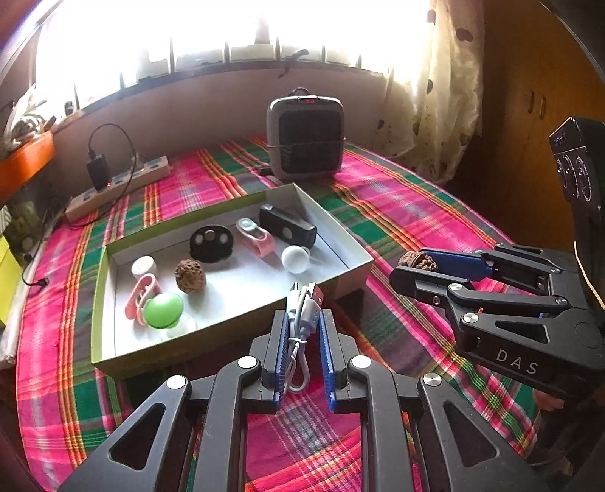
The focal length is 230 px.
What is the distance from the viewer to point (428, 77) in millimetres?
510

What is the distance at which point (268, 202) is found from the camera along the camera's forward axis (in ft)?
0.89

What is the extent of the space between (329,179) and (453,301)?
1.006 ft

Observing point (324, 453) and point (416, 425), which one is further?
point (324, 453)

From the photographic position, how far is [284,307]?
0.16 m

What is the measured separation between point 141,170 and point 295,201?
13.69 inches

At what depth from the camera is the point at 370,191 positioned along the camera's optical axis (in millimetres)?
346

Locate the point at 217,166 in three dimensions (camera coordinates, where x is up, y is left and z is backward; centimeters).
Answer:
(18.1, 16.7, -41.6)

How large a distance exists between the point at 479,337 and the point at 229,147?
0.58m

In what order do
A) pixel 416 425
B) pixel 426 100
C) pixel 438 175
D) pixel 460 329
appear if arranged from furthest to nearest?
pixel 438 175, pixel 426 100, pixel 460 329, pixel 416 425

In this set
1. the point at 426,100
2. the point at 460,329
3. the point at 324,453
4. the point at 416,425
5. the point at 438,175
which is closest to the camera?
the point at 416,425

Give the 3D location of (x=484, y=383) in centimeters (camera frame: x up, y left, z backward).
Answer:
(-10.8, -15.6, -13.3)

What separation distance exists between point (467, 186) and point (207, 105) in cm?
97.6

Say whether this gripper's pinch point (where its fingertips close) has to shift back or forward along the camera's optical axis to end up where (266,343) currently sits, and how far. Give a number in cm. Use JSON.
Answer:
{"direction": "back", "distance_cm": 3.9}

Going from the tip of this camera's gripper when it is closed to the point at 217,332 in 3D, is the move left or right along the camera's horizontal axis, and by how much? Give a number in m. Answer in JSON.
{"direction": "left", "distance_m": 0.058}

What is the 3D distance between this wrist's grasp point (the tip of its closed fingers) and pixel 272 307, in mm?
33

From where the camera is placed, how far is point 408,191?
359 millimetres

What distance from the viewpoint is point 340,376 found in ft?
0.24

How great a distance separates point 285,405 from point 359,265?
0.12m

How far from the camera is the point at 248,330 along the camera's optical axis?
0.532ft

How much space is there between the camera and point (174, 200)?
320mm

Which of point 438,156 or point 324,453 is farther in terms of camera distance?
point 438,156

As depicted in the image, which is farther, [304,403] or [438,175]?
[438,175]

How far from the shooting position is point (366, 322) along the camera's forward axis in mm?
186

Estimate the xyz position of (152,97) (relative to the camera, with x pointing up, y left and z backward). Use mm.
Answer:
(383, 359, -374)

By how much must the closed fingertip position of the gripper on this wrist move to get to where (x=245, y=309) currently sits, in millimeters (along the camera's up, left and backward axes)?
(-9, 48, -60)

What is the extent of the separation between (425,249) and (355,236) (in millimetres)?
114
